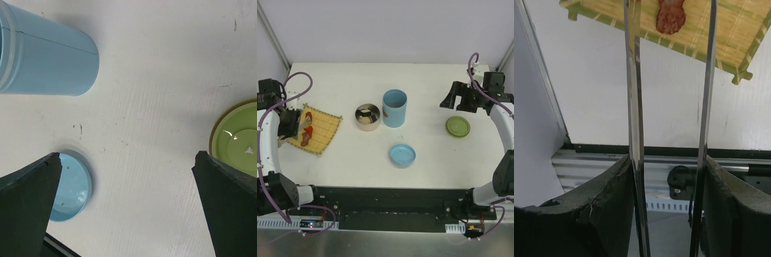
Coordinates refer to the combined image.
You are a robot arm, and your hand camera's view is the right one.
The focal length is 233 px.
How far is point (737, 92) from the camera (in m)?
0.307
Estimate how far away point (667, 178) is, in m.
0.403
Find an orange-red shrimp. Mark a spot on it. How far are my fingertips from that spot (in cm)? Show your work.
Where the fingertips would meet: pixel (667, 159), depth ≈ 14.9 cm
Orange-red shrimp: pixel (671, 15), depth ≈ 24.6 cm
Forward = object depth - fingertip depth = 24.6 - 14.9 = 9.7 cm
Right of the fingertips ≈ 0.2 cm
Down from the fingertips ≈ -14.2 cm
Straight-line distance = √(forward² + right² + down²) = √(9.7² + 0.2² + (-14.2)²) = 17.2 cm
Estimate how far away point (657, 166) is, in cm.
39.4
